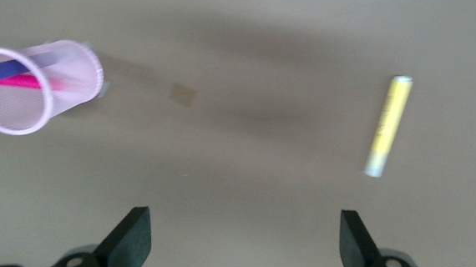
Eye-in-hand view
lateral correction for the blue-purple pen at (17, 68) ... left
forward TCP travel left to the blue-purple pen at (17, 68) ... 171 mm
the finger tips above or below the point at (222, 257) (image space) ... above
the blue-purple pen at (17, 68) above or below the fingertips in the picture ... above
